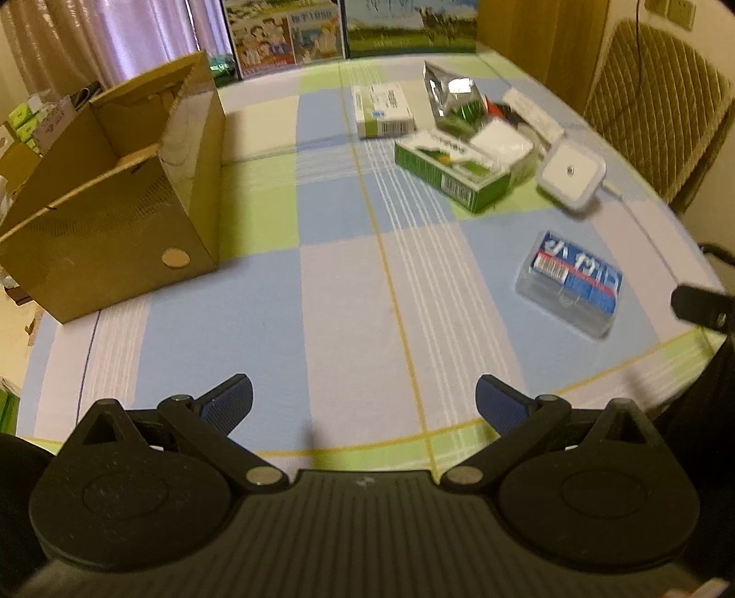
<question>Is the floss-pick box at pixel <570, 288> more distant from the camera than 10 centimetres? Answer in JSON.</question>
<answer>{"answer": true}</answer>
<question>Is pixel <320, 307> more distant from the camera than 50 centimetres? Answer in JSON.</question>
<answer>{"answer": false}</answer>
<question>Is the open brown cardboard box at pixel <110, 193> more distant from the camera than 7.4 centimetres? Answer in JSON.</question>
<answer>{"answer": true}</answer>
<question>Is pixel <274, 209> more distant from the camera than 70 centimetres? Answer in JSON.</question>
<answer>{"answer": false}</answer>
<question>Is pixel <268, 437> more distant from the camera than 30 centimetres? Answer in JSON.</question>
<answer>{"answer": false}</answer>
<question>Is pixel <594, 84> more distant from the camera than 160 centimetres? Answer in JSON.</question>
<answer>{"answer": false}</answer>
